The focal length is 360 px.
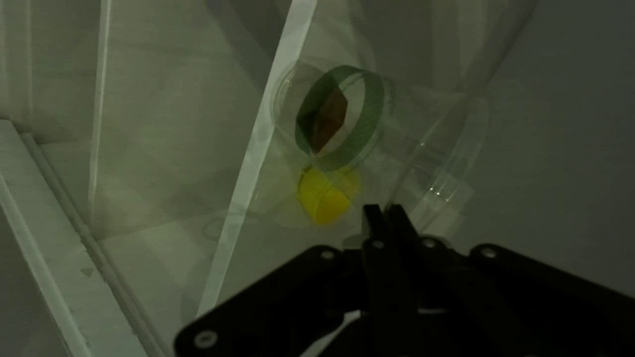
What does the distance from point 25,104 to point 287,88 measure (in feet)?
2.196

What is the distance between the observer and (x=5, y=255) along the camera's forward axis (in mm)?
471

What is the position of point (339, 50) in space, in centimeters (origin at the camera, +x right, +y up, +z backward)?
(1.3, 9.0, -25.2)

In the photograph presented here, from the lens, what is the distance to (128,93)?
468mm

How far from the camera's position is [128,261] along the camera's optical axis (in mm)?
546

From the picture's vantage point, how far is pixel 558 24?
0.439 meters

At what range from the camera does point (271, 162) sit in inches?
10.77

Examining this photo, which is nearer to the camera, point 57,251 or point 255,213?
point 255,213

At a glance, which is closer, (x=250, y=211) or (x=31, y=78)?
(x=250, y=211)

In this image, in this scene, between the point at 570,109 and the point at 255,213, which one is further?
the point at 570,109

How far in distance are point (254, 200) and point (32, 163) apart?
1.698 ft

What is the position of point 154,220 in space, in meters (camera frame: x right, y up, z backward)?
(-0.281, -0.067, -0.616)

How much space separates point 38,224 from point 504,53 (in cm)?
66.4

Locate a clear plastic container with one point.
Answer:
[421,129]

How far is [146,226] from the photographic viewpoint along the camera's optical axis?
612mm

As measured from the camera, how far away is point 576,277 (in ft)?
0.351

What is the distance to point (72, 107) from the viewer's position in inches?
26.96

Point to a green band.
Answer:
(372,119)

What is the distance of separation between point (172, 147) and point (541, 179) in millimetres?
530
